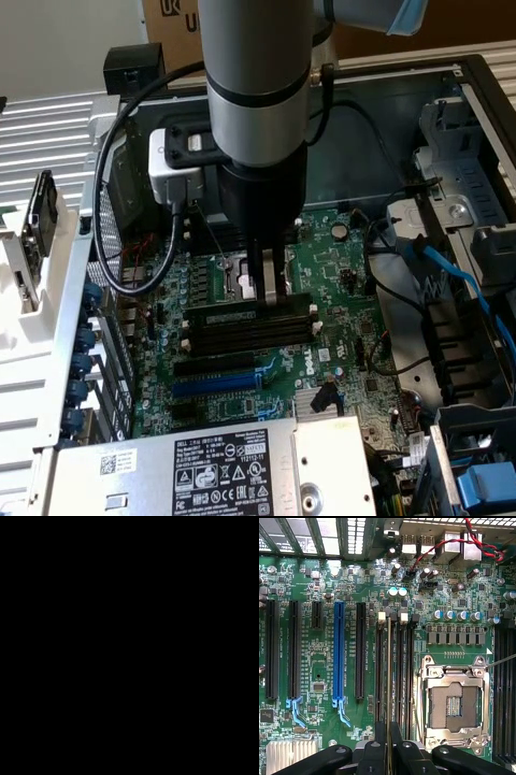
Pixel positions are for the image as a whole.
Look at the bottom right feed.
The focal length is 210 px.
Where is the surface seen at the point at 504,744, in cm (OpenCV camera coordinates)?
(12.2, 10.2, 22.7)

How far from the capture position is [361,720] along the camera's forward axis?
20.5cm

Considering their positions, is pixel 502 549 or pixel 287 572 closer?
pixel 287 572

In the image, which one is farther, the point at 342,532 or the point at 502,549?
the point at 502,549

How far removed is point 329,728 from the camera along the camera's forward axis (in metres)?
0.20

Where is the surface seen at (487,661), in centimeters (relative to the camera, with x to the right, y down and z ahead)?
(10.5, 1.6, 22.9)

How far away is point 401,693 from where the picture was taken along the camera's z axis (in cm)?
21.0

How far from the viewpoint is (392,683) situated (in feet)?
0.69

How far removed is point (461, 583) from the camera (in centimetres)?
22.4

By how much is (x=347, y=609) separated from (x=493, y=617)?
0.500ft

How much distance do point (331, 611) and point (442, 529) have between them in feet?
0.41

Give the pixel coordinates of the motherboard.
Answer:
[323, 651]

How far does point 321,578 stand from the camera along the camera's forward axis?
199mm

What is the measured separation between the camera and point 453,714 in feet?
0.72

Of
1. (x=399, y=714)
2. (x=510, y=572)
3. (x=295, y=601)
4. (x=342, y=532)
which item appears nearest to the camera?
(x=342, y=532)

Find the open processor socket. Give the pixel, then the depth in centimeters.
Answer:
[453, 706], 22.0 centimeters

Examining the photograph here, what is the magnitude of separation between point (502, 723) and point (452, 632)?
0.11 meters

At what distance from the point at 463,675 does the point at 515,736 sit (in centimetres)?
8.7

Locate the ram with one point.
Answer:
(389, 673)

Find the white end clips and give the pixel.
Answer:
(382,616)

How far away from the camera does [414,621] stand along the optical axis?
0.640 ft
